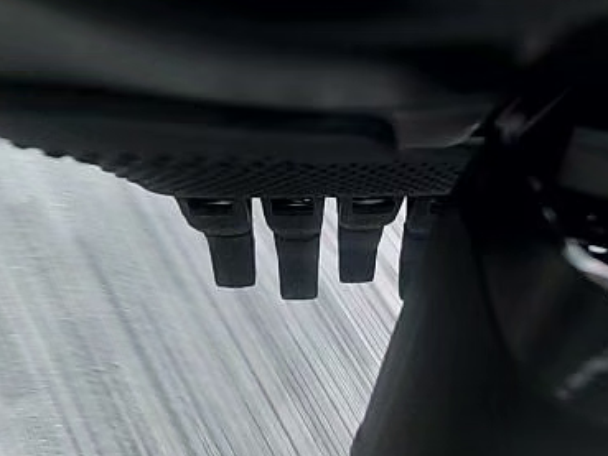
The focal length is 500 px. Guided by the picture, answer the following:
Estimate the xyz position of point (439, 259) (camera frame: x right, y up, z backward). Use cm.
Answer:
(1.8, -0.4, -6.7)

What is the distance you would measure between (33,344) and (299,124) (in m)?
0.57

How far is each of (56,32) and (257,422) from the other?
1.770 feet

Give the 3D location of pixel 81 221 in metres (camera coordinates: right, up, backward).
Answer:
(-0.255, 0.007, -0.597)

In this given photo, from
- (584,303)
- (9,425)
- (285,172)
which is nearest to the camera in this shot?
(584,303)

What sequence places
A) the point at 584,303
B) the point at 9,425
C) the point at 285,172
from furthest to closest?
the point at 9,425 → the point at 285,172 → the point at 584,303

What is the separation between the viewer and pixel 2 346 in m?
0.54

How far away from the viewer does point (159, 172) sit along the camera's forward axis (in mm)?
78

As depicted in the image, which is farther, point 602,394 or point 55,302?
point 55,302

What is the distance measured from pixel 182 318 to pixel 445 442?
0.53m

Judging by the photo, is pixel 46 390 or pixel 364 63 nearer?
pixel 364 63

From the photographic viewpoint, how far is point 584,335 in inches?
2.06

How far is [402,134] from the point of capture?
0.208 ft

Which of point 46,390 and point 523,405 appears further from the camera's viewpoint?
point 46,390

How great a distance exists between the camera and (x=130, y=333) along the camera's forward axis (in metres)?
0.56

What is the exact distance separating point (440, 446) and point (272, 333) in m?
0.53

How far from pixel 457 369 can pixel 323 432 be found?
528 mm

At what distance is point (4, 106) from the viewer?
0.209 ft

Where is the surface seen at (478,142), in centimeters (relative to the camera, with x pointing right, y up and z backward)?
(2.4, 1.2, -6.8)

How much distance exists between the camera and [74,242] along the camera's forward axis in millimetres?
586

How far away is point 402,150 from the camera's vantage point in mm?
67

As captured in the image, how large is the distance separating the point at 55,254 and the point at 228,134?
581 mm

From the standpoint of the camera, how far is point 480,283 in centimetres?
6.0
